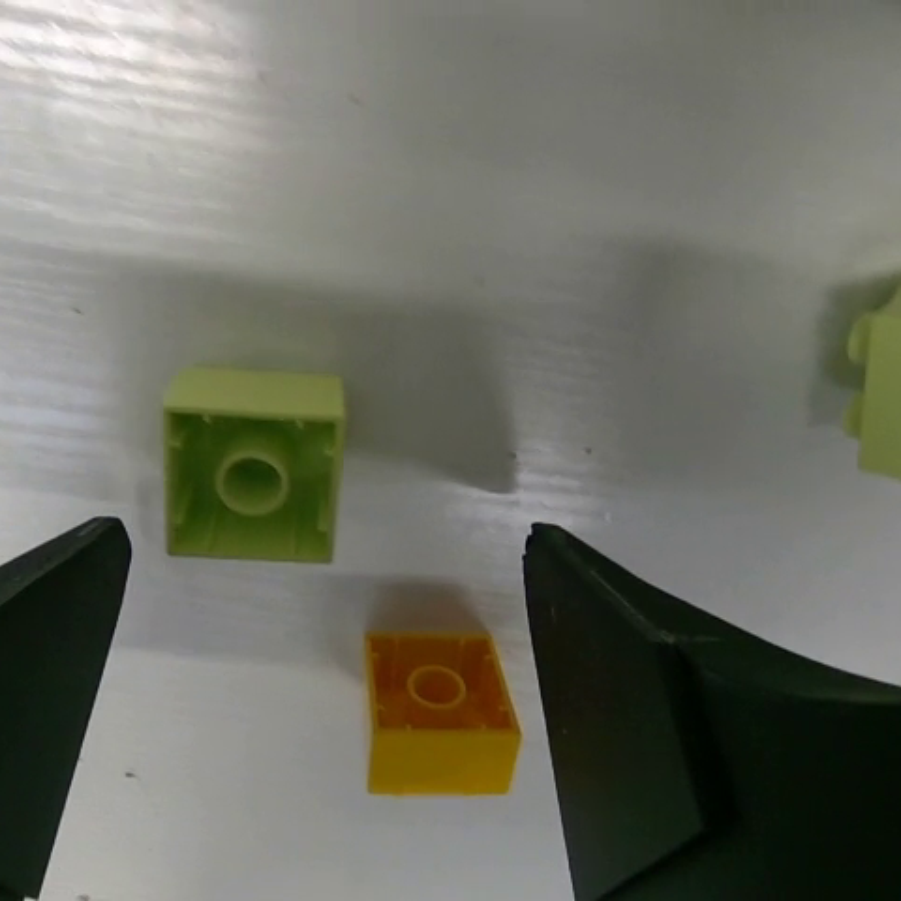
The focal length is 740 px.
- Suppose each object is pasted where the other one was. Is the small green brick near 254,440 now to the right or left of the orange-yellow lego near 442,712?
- Right.
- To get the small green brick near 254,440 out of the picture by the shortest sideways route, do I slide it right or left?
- Left.
